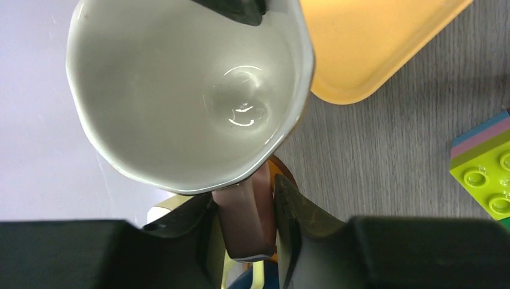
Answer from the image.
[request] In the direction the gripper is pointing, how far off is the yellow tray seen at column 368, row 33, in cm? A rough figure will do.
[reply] The yellow tray seen at column 368, row 33 is 10 centimetres ahead.
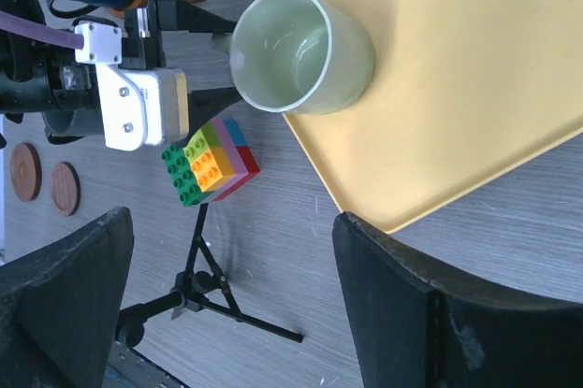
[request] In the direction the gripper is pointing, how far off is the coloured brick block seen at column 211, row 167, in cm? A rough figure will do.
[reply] The coloured brick block seen at column 211, row 167 is 16 centimetres ahead.
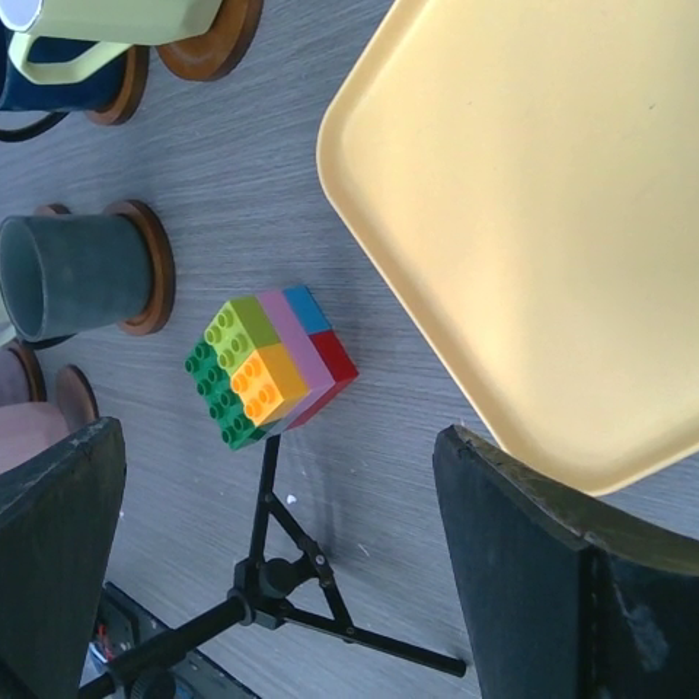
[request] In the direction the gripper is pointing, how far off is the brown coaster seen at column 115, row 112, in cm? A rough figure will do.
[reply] The brown coaster seen at column 115, row 112 is 36 centimetres ahead.
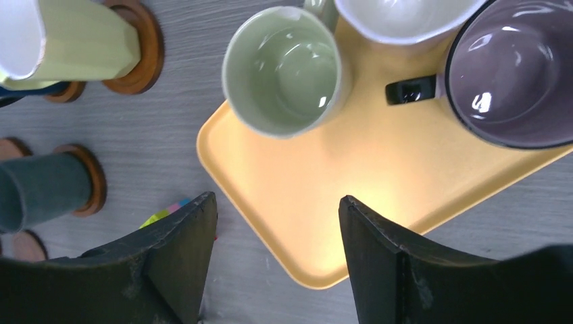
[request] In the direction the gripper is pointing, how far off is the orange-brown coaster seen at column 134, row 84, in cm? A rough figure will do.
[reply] The orange-brown coaster seen at column 134, row 84 is 21 centimetres ahead.
